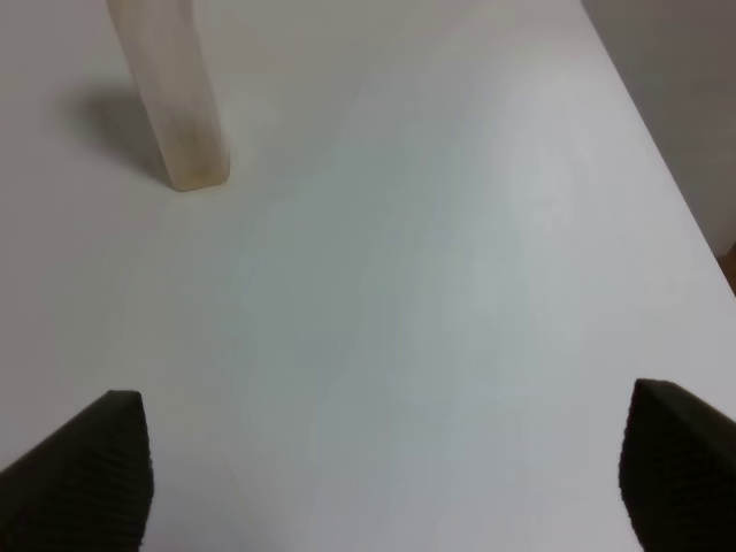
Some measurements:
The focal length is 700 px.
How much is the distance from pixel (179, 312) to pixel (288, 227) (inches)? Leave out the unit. 3.2
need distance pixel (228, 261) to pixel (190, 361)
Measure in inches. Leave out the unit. 2.6
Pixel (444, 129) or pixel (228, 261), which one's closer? pixel (228, 261)
